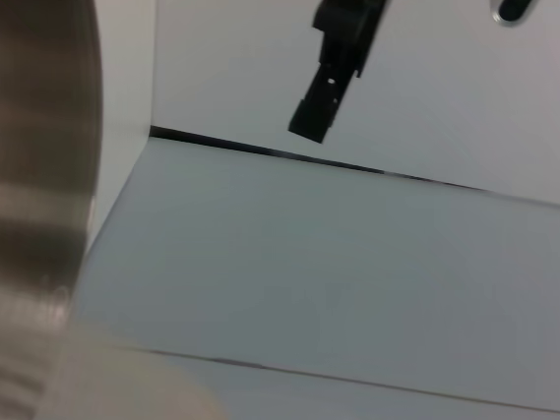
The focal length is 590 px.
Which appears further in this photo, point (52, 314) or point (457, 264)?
point (457, 264)

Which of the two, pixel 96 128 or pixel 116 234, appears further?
pixel 116 234

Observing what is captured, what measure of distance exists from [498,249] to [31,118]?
63.6cm

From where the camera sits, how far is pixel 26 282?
287mm

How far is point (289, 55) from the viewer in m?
0.80

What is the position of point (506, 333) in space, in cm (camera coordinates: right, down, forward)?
(24.4, 13.4, 64.0)

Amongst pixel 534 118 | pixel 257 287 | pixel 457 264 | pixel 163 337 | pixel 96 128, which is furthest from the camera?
pixel 534 118

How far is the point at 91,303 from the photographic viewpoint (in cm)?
60.0

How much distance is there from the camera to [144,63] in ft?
2.53

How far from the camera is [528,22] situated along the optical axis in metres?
0.75

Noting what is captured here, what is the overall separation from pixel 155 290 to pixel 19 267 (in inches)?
13.57

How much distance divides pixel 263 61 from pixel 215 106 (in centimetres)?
9.8

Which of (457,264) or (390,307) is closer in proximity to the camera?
(390,307)

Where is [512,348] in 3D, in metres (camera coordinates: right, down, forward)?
(0.244, 0.146, 0.624)

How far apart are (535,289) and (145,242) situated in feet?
1.52

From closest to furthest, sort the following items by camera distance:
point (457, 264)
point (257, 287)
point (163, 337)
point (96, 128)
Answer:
point (96, 128)
point (163, 337)
point (257, 287)
point (457, 264)

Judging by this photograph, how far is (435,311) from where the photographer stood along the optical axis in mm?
655

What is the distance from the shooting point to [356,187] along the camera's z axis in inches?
33.22

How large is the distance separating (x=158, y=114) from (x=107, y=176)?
0.21 m

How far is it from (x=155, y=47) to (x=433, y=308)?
49.6 centimetres

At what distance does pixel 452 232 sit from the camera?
78.3 cm

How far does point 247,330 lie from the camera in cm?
59.6

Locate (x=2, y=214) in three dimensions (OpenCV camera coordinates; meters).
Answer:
(-0.129, 0.002, 0.284)
